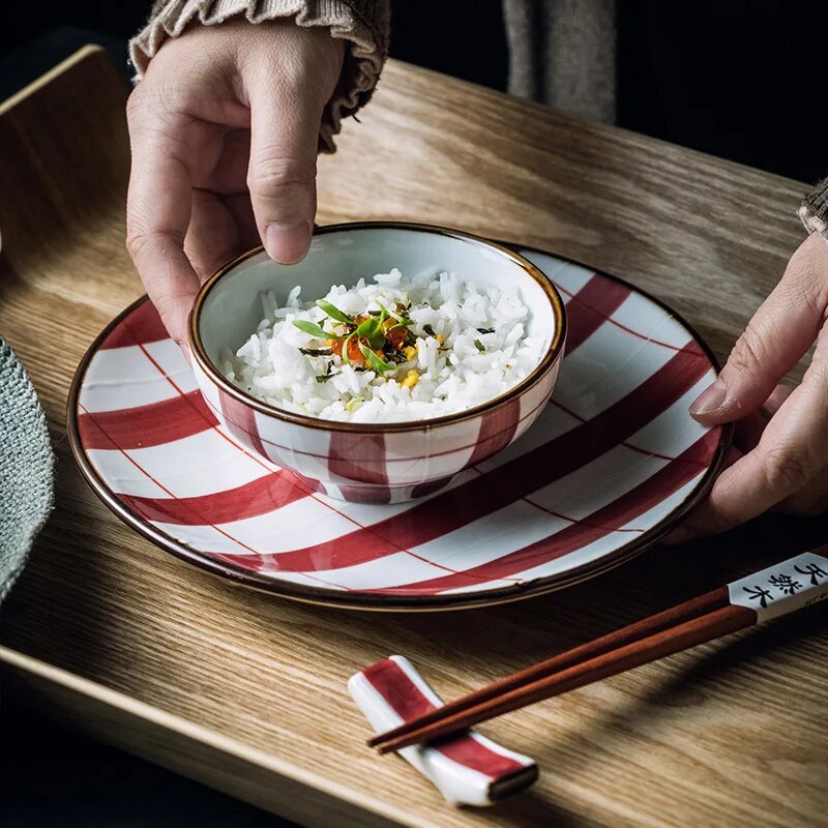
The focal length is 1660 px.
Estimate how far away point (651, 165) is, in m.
0.690
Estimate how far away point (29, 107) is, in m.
0.658
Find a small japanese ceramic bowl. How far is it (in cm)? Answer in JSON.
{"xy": [385, 442], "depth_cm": 47.5}
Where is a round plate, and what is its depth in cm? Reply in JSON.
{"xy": [446, 535], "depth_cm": 50.1}
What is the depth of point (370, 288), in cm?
54.5
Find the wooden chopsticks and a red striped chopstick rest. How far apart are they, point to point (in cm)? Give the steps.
Wooden chopsticks: pixel (561, 664), depth ≈ 45.4 cm
Red striped chopstick rest: pixel (453, 755), depth ≈ 43.8 cm
Gap in the image plane ≈ 3.7 cm
Depth gap = 45.4 − 43.8 = 1.6 cm
Total distance = √(gap in the image plane² + depth gap²) = √(3.7² + 1.6²) = 4.0 cm
